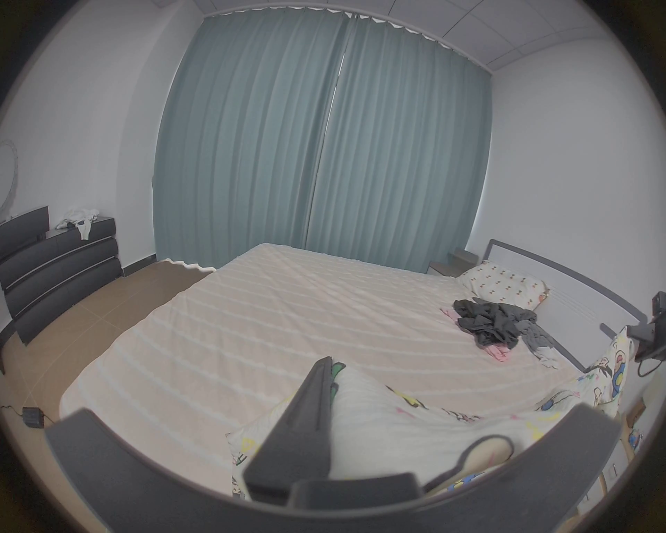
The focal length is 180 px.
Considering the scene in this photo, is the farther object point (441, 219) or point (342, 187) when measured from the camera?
point (441, 219)

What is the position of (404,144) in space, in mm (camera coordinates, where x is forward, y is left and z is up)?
(1300, -620, 1047)

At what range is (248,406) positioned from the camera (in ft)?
0.912

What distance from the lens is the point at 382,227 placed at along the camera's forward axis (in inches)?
60.81

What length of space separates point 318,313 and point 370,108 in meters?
1.624

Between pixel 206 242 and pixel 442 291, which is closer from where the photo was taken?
pixel 442 291

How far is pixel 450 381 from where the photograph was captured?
0.406 metres

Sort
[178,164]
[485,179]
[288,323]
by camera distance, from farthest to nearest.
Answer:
[485,179] > [178,164] > [288,323]

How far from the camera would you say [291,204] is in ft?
4.676

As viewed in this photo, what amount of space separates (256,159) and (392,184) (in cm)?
115.3

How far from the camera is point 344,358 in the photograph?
454 millimetres

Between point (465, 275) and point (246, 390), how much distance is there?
5.298ft

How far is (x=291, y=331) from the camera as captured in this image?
524mm

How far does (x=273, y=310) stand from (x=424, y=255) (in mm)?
1565

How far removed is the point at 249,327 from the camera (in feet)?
1.628

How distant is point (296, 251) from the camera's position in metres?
1.320

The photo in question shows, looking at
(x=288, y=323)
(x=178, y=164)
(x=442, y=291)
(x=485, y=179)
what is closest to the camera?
(x=288, y=323)

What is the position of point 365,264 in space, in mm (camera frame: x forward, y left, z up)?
(1314, -243, 10)

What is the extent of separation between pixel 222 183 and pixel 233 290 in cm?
117.7

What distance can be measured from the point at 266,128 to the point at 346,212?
0.981m

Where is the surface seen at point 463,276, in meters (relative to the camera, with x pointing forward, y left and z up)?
(1.286, -1.094, -0.081)

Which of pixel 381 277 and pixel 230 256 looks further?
pixel 230 256

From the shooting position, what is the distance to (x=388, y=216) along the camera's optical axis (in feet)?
4.972
